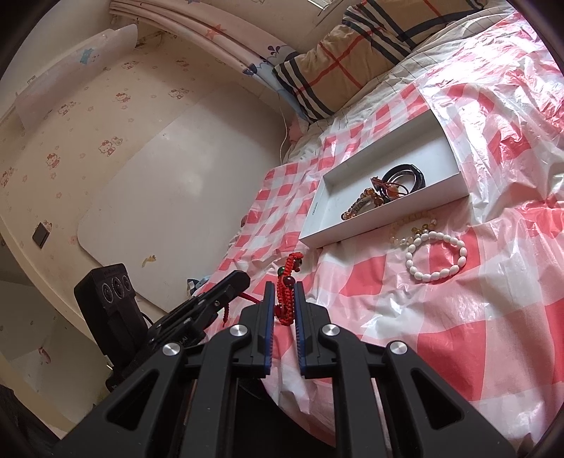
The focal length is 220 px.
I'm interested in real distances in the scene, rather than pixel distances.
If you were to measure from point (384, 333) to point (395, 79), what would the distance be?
818 millimetres

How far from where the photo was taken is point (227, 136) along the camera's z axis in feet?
3.50

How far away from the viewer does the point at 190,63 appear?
105.8 cm

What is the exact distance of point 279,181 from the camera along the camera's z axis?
0.87 m

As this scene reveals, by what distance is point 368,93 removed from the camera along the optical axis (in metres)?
0.73

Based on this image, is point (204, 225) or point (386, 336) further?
point (204, 225)

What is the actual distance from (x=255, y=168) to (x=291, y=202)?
576 millimetres

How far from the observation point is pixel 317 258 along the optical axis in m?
0.38

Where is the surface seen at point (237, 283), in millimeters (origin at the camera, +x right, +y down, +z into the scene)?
(-42, 43, 193)

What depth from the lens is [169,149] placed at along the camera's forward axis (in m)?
0.88

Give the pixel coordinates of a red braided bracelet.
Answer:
(288, 282)

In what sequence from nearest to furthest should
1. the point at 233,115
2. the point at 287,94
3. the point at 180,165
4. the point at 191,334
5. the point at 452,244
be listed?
the point at 191,334 < the point at 452,244 < the point at 180,165 < the point at 287,94 < the point at 233,115

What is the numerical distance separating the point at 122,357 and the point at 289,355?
18.3cm

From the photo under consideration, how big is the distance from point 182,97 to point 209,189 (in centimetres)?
63.9

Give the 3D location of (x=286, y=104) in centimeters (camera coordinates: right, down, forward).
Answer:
(1.9, -73.7, 105.5)

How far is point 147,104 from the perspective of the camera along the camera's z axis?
0.85 m

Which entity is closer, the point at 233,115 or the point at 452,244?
the point at 452,244

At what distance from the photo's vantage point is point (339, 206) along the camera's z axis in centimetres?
40.9
